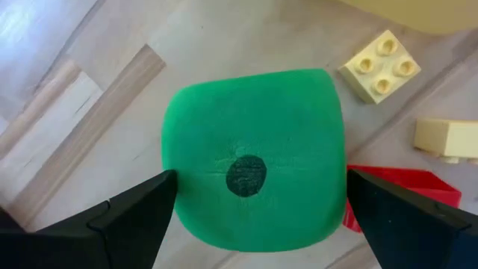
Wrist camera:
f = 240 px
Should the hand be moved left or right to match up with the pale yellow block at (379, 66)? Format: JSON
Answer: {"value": "right"}
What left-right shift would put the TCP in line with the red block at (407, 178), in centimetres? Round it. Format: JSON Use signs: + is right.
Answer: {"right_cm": 10}
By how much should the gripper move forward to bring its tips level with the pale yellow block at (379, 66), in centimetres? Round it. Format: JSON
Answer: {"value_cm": 5}
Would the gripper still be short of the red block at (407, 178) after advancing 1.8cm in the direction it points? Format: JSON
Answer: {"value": true}
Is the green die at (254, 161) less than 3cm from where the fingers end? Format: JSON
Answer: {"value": true}
